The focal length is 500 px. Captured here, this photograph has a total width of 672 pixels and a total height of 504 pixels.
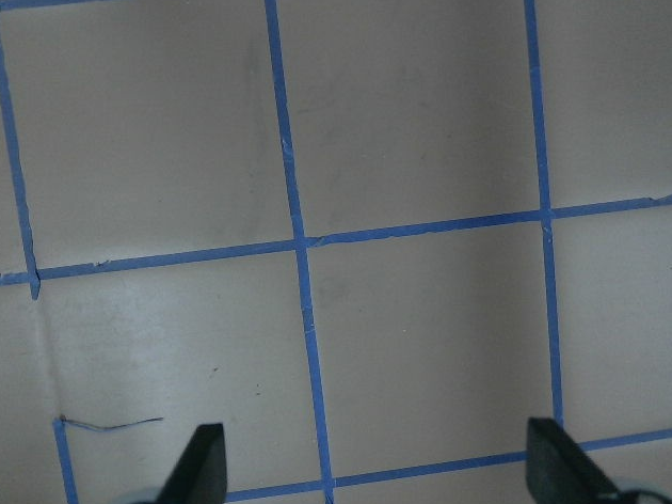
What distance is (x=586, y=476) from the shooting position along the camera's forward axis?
0.11m

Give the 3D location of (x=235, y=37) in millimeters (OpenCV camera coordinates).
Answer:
(-90, -192, 445)

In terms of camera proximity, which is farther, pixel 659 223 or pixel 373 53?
pixel 659 223

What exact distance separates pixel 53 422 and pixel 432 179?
1.396ft

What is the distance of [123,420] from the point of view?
18.60 inches

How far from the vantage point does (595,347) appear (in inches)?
19.41

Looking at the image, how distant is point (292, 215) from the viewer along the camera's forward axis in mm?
463

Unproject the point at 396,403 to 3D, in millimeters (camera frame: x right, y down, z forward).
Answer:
(59, 148, 486)

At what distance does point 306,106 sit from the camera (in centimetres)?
45.4

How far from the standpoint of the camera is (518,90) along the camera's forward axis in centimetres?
46.4

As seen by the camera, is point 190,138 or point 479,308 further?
point 479,308

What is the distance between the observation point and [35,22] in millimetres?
433

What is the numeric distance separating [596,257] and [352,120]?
27.2 centimetres

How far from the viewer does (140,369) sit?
0.47 metres

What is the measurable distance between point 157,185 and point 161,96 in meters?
0.08

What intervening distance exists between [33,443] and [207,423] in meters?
0.17

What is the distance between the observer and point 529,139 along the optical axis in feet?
1.54

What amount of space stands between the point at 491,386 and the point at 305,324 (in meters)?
0.19

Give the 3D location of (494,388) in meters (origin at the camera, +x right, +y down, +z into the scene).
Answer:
(0.157, 0.135, 0.491)

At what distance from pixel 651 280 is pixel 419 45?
32.2 cm
